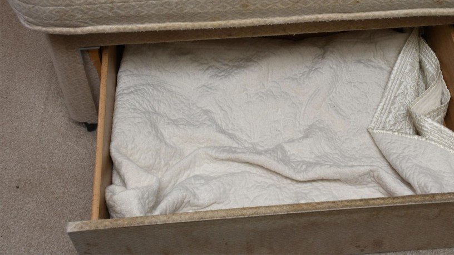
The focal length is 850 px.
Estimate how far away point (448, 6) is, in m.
1.424
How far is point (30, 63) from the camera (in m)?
1.771
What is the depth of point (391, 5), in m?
1.407
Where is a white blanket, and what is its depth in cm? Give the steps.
Position in the image: (281, 124)
Edge pixels: (114, 130), (442, 116)
Size in pixels = sqrt((442 - 114)^2 + (130 - 116)^2) = 328 px
True size: about 59.1 cm
Depth = focal length * true size / size in pixels = 850 * 59.1 / 328 = 153.2 cm
